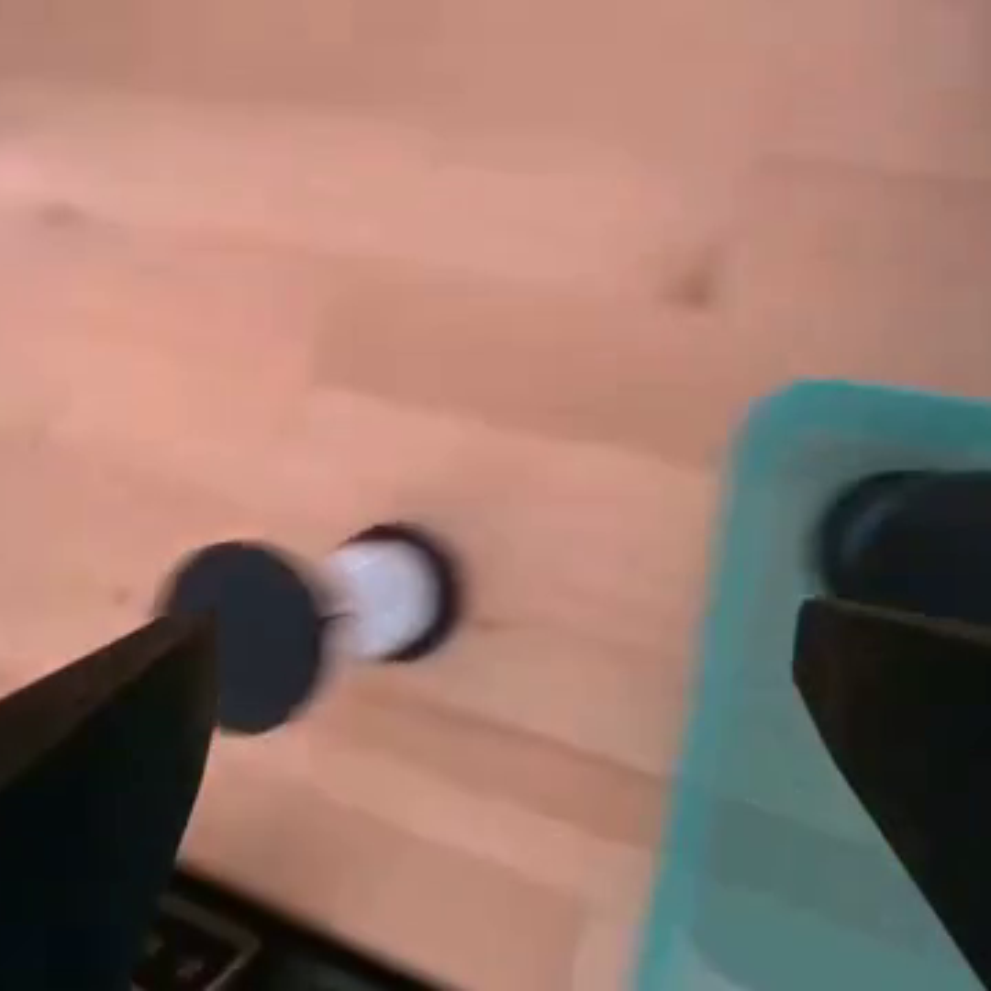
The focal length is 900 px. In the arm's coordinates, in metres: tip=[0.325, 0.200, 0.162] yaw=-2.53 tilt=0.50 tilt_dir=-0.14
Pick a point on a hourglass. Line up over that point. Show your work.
Hourglass: pixel (309, 612)
Going straight down, the gripper lands at: (687, 543)
Gap right in the image ≈ -0.073 m
Gap up in the image ≈ -0.011 m
Image right, in the arm's axes = (cos(yaw), sin(yaw)) = (cos(-2.53), sin(-2.53)) = (-0.819, -0.574)
Image up, in the arm's axes = (-sin(yaw), cos(yaw)) = (0.574, -0.819)
Move = gap right × image right + gap up × image up = -0.073 × (-0.819, -0.574) + (-0.011) × (0.574, -0.819) = (0.053, 0.051) m
New position = tip + move = (0.325, 0.200) + (0.053, 0.051) = (0.378, 0.251) m
Length of the move = √(0.053² + 0.051²) = 0.074 m
Lined up before the move (within 0.02 m)? 0.074 ≥ 0.02, so no
